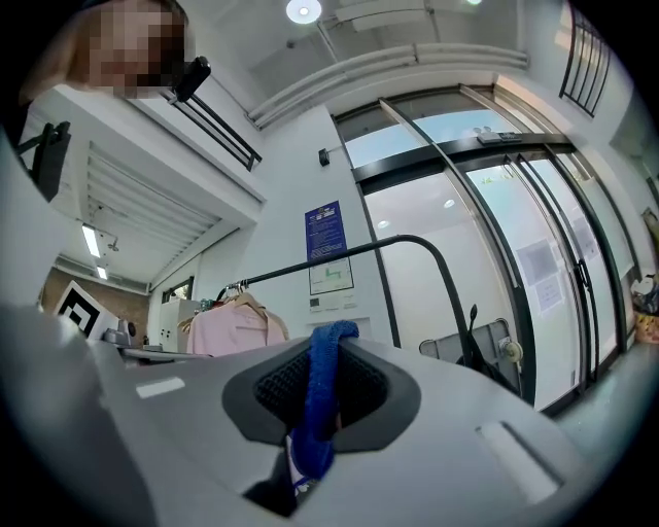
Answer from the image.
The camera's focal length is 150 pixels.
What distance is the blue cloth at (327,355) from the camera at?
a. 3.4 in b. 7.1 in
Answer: a. 3.4 in
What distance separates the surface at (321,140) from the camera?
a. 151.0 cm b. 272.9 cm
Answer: a. 151.0 cm
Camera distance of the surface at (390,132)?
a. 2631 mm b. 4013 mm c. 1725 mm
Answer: c. 1725 mm
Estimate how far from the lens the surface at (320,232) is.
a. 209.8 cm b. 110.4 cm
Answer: b. 110.4 cm
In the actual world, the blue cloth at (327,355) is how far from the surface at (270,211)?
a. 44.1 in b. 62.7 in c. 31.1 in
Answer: b. 62.7 in
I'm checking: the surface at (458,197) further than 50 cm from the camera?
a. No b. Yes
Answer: b. Yes
